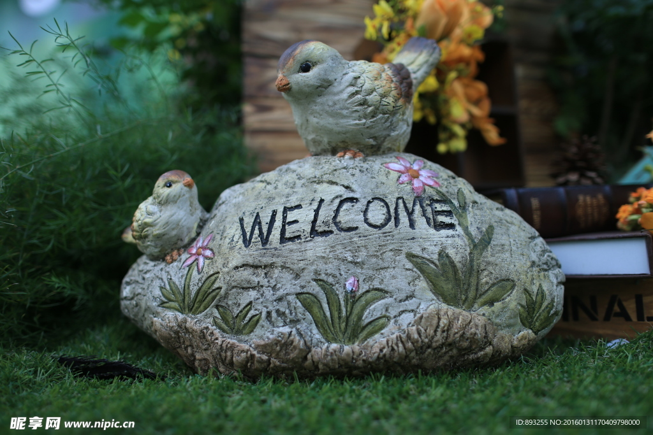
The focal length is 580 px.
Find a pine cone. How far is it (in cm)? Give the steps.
Location: (580, 164)
Edge pixels: (555, 181), (600, 149)
Span in the image = sqrt((600 - 555)**2 + (181 - 149)**2) = 55 px
Actual span ~ 5.0 cm
Distance = focal length * actual span / span in the image = 580 * 5.0 / 55 = 52.7 cm
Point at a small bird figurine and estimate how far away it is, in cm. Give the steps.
Location: (352, 97)
Edge pixels: (289, 101), (414, 92)
Span in the image = sqrt((414 - 289)**2 + (101 - 92)**2) = 125 px
Actual span ~ 8.8 cm
Distance = focal length * actual span / span in the image = 580 * 8.8 / 125 = 40.8 cm
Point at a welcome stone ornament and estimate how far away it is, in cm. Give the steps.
Location: (349, 273)
Edge pixels: (124, 286), (558, 263)
Span in the image = sqrt((558 - 124)**2 + (286 - 263)**2) = 435 px
Actual span ~ 28.2 cm
Distance = focal length * actual span / span in the image = 580 * 28.2 / 435 = 37.6 cm
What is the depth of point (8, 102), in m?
0.558
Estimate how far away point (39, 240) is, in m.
0.463
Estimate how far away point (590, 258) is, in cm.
43.3
